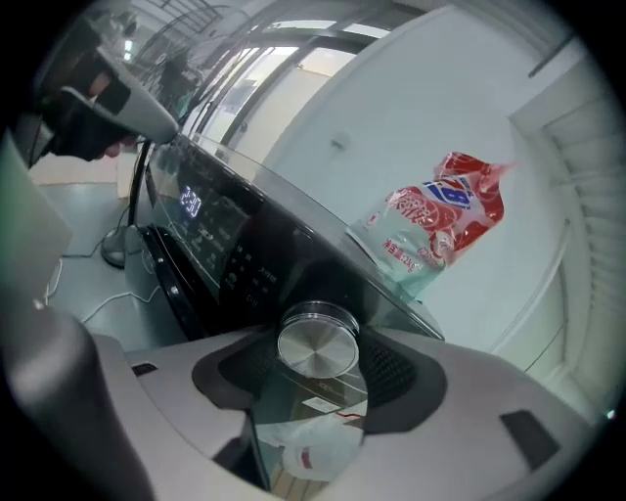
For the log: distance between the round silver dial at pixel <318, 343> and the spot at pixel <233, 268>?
Roughly 90 mm.
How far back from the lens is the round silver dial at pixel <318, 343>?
Roughly 89 mm.
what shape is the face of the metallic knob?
Round
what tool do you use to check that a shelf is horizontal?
A spirit level
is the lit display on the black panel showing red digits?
No, they're white
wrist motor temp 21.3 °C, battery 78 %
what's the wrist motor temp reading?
21.3 °C
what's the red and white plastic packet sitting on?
Top of the black appliance
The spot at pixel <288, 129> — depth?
Roughly 832 mm.
